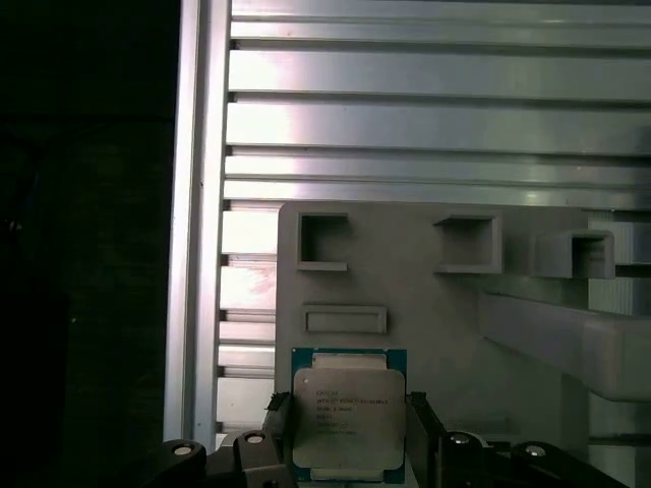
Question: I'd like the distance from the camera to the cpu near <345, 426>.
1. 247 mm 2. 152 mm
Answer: 2

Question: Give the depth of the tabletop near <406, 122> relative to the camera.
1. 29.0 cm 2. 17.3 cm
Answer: 1

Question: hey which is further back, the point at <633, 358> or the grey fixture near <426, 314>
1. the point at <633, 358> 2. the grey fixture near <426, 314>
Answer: 2

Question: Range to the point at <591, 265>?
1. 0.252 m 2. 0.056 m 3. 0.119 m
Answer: 1

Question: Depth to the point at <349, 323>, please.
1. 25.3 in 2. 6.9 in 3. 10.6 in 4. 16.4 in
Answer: 3

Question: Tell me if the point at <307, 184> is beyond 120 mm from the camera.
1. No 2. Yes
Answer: 2

